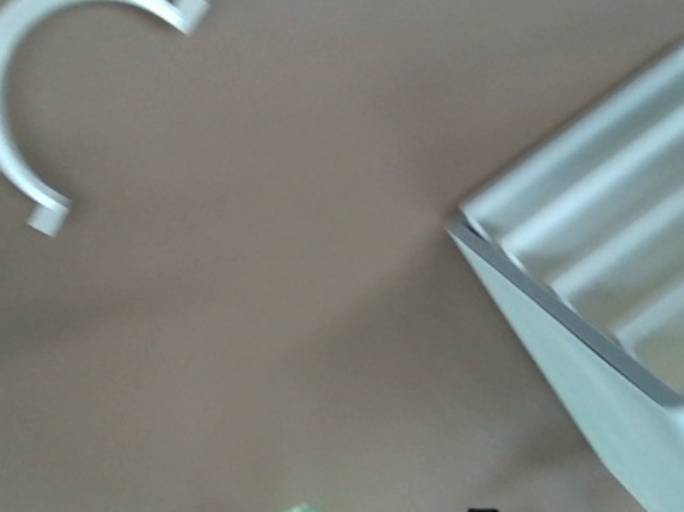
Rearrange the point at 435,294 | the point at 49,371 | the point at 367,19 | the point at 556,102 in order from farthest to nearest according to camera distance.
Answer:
the point at 435,294 → the point at 556,102 → the point at 49,371 → the point at 367,19

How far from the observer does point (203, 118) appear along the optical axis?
0.49 m

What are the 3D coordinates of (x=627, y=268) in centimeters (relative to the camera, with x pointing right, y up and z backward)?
(18.8, -0.9, -44.9)

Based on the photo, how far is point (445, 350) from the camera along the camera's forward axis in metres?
0.62

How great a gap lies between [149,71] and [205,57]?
4.0 centimetres

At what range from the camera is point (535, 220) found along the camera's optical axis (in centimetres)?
50.2

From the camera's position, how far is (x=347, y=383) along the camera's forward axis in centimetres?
60.9

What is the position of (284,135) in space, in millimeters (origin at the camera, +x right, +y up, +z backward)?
(-44, 91, -509)

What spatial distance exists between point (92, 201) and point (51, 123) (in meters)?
0.06

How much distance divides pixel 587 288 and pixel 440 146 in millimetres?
170

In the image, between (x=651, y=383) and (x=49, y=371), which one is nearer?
(x=651, y=383)

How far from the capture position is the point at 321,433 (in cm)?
62.3

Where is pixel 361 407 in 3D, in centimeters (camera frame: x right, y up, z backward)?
(1.7, -14.2, -62.4)

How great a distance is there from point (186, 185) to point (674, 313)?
0.34 metres

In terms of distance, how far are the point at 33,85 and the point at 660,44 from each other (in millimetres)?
490

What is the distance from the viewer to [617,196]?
1.669 feet

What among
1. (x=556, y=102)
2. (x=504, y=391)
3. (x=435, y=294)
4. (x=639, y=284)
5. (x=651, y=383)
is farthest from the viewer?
(x=504, y=391)

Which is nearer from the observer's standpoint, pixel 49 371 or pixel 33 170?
pixel 33 170

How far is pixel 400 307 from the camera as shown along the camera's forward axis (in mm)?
595

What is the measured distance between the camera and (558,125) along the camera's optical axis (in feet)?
1.87

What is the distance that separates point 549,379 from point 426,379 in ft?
0.37

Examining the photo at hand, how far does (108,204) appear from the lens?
49.1 cm

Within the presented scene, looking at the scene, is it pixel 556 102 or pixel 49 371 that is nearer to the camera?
pixel 49 371
